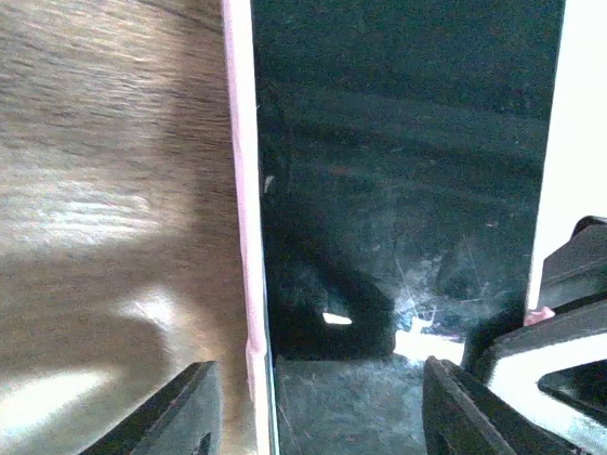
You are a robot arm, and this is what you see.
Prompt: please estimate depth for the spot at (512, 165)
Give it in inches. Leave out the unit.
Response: 3.7

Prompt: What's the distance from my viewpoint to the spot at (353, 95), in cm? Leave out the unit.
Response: 8.2

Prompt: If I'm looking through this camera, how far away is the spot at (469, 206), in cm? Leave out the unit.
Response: 9.8

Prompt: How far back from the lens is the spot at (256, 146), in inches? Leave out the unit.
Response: 3.2

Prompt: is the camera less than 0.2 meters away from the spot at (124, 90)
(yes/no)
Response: yes

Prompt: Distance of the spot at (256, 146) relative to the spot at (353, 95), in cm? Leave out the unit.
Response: 2.1

